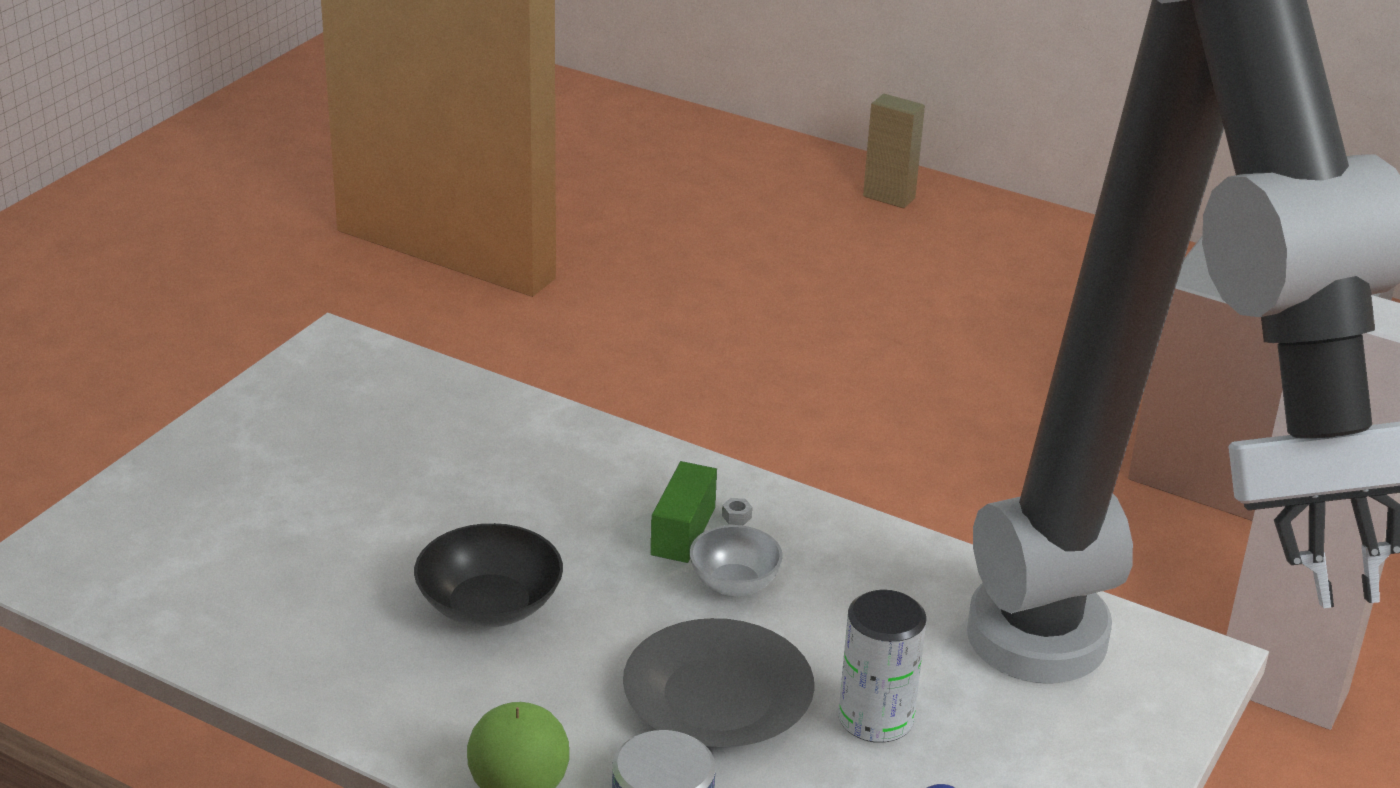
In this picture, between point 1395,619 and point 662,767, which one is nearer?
point 662,767

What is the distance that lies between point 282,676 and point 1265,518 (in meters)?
1.618

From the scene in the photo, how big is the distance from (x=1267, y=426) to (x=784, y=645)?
1.754 meters

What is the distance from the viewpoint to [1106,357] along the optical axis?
166.6cm

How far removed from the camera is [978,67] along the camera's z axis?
434.5cm

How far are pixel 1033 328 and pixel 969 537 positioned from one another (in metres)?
0.686

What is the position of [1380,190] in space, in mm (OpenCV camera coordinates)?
(459, -137, 1411)

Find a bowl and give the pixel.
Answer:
(488, 574)

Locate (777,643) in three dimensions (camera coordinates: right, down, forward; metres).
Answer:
(0.070, 0.224, 1.876)

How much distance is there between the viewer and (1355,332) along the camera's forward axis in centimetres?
141.4

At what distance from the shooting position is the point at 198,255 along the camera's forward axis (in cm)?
410.9

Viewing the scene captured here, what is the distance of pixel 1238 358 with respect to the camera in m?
3.366

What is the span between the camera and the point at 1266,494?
1.446 meters

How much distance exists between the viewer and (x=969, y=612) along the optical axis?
6.265 feet

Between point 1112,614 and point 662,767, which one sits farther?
point 1112,614

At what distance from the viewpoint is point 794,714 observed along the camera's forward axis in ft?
5.902

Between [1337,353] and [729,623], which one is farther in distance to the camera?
[729,623]

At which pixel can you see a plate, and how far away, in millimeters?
(719, 681), 1851 millimeters

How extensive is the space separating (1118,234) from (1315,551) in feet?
0.961
